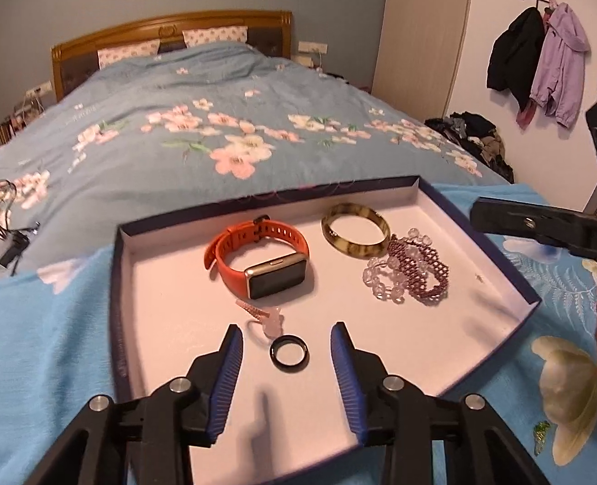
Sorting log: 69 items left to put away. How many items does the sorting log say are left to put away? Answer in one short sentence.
There are 69 items left to put away.

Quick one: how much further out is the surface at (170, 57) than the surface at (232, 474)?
The surface at (170, 57) is farther by 121.8 centimeters.

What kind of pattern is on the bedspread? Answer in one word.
Floral

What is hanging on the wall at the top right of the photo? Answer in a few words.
A dark jacket and a lilac one

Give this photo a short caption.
Gripper over a box of accessories

